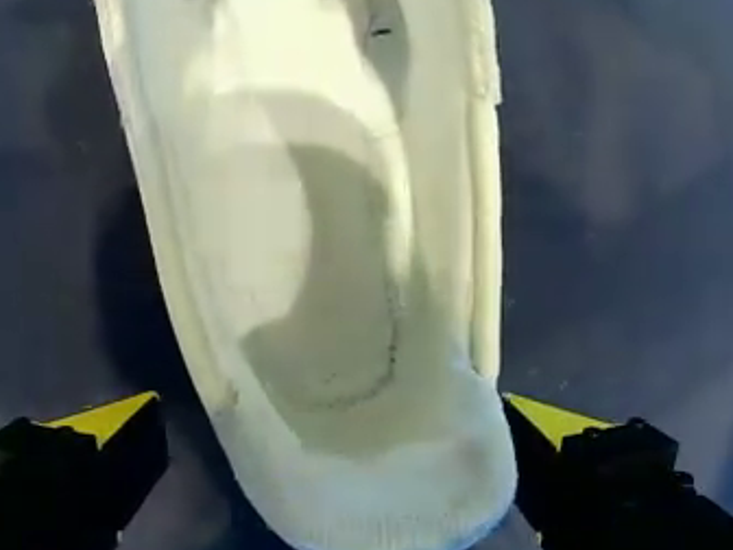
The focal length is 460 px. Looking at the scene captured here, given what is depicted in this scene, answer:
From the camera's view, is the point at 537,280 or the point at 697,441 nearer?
the point at 537,280

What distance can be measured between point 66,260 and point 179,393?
0.070 meters

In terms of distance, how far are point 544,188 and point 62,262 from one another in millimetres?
204

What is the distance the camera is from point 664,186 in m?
0.201

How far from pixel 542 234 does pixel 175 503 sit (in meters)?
0.195

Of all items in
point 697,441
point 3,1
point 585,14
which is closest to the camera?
point 3,1

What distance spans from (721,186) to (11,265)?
1.199ft

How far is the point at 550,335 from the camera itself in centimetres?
19.2

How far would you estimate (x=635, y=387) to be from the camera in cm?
20.5

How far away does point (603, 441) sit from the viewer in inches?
2.90

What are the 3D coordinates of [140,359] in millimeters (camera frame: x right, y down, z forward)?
(-87, 35, 164)

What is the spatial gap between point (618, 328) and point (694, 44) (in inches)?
7.13

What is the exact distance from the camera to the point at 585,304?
7.67 inches

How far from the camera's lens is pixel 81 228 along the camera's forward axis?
15.6 centimetres

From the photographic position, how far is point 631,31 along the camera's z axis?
0.194m

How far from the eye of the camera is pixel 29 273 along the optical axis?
15.3cm

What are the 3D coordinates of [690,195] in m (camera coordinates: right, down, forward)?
(0.179, -0.038, 0.205)

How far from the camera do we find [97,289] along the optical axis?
0.522 ft

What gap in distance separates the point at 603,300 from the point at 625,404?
0.060m

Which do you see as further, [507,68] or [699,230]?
[699,230]

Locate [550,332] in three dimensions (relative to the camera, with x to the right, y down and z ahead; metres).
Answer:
(0.082, 0.027, 0.192)

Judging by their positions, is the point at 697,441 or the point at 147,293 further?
the point at 697,441

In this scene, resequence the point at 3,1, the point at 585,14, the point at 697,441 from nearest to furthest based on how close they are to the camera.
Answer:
the point at 3,1, the point at 585,14, the point at 697,441
